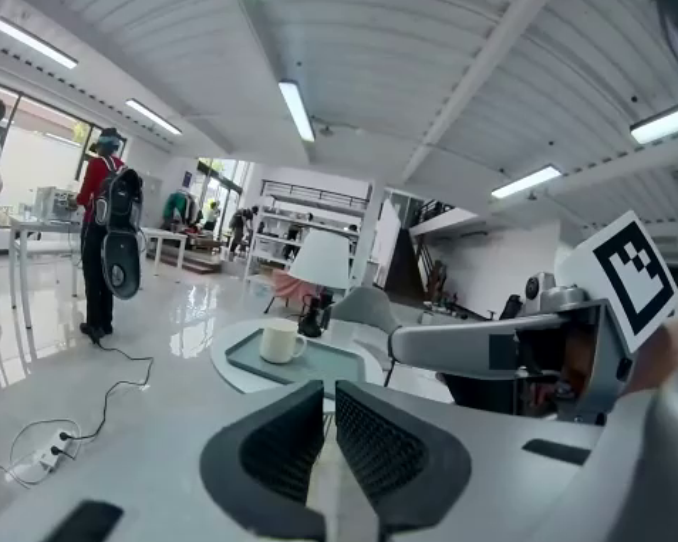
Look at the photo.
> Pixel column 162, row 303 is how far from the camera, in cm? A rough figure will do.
198cm, roughly.
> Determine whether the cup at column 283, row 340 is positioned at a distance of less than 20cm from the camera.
Nope
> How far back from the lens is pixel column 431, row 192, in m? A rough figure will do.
Approximately 4.15m.
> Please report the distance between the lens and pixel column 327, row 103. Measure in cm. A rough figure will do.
240cm.
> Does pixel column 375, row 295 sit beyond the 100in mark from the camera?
Nope
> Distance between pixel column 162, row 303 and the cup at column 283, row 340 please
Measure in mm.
I get 2399mm.
